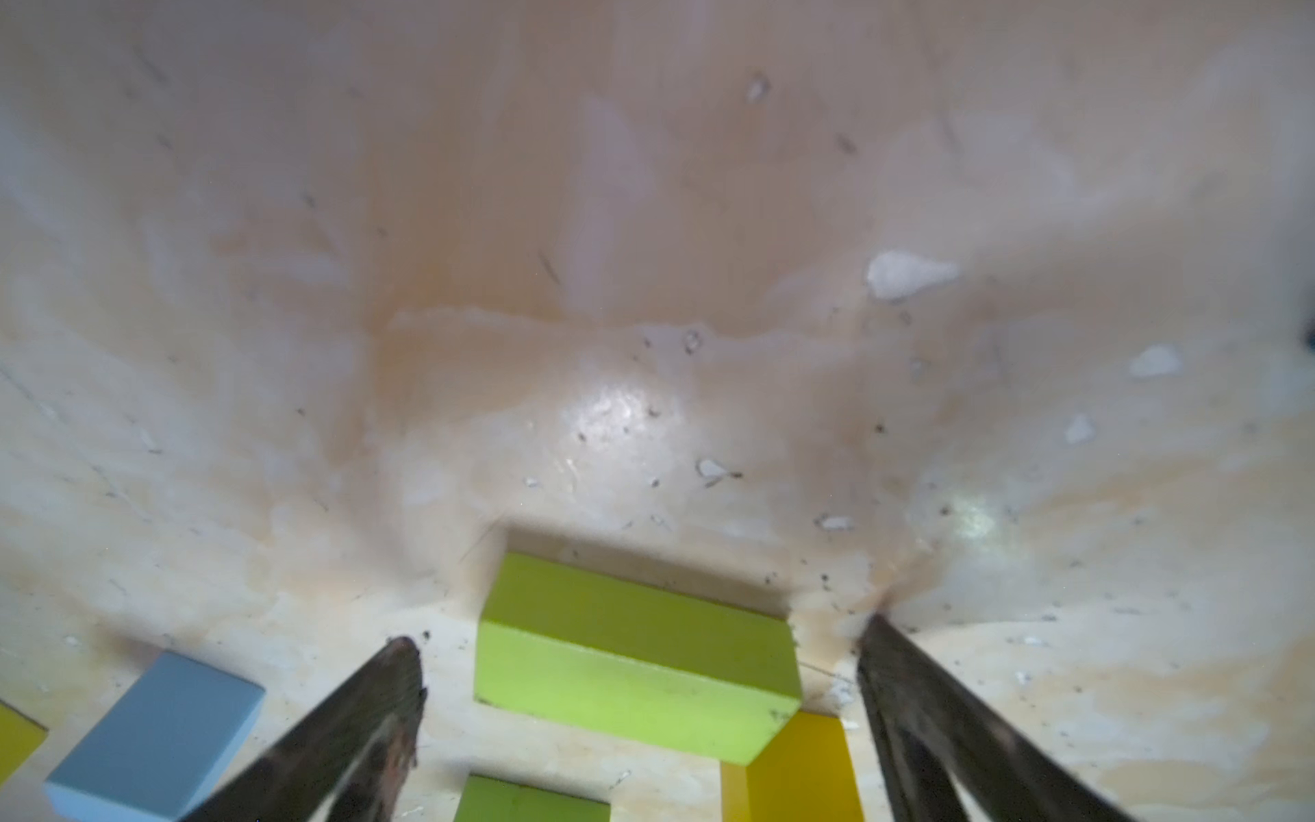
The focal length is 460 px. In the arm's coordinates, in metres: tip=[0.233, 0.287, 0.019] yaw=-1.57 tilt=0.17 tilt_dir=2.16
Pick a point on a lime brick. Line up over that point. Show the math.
Lime brick: pixel (633, 662)
Where the gripper would land: (646, 660)
Gap right in the image ≈ -0.002 m
Gap up in the image ≈ 0.013 m
Image right, in the arm's axes = (cos(yaw), sin(yaw)) = (cos(-1.57), sin(-1.57)) = (0.001, -1.000)
Image up, in the arm's axes = (-sin(yaw), cos(yaw)) = (1.000, 0.001)
Move = gap right * image right + gap up * image up = -0.002 * (0.001, -1.000) + 0.013 * (1.000, 0.001) = (0.013, 0.002) m
Target = tip + move = (0.233, 0.287) + (0.013, 0.002) = (0.246, 0.289) m
Distance to move = sqrt(0.013^2 + 0.002^2) = 0.013 m
Lined up already (within 0.02 m)? 0.013 < 0.02, so yes
